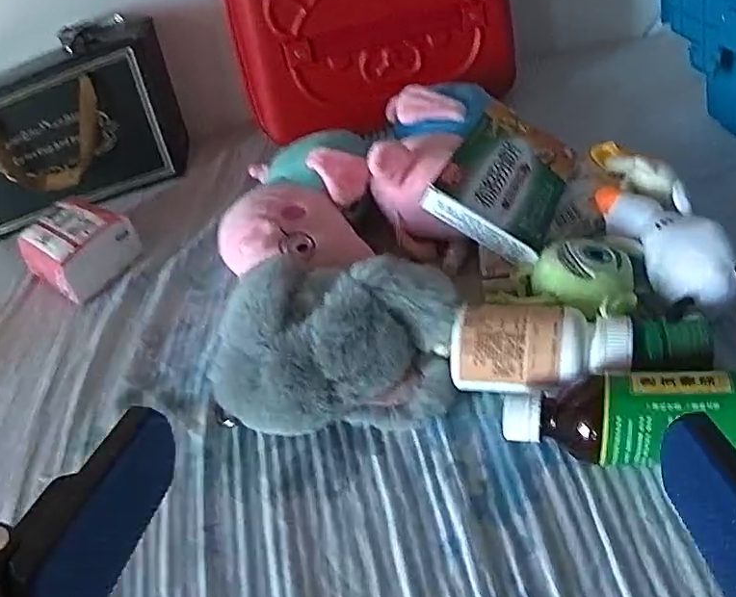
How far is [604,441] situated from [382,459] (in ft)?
0.409

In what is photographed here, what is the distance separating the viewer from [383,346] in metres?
0.336

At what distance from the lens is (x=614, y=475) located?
290 mm

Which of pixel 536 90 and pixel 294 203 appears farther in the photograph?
pixel 536 90

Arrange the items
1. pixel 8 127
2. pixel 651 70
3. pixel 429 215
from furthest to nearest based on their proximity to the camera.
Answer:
pixel 651 70, pixel 8 127, pixel 429 215

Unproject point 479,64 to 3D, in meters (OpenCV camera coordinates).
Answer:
(0.116, -0.247, 0.584)

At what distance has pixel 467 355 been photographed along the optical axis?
1.079ft

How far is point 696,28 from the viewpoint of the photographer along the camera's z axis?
0.459 metres

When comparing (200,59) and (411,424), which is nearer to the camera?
(411,424)

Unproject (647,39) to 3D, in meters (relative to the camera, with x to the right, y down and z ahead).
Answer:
(0.415, -0.381, 0.752)

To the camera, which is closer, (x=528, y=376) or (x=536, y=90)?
(x=528, y=376)

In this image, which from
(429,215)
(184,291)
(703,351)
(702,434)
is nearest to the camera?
(702,434)

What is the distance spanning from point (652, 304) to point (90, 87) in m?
0.572

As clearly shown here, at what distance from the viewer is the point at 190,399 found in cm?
39.2

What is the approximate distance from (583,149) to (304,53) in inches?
11.40

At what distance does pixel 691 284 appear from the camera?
0.329 m

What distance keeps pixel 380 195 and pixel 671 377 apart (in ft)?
0.831

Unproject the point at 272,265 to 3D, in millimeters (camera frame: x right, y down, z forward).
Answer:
(-61, -21, 376)

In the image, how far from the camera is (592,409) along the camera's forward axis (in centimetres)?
27.6

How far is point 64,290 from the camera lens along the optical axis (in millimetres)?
497

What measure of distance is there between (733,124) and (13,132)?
0.783 metres

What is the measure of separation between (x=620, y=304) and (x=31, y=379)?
0.447m

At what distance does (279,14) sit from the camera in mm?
514
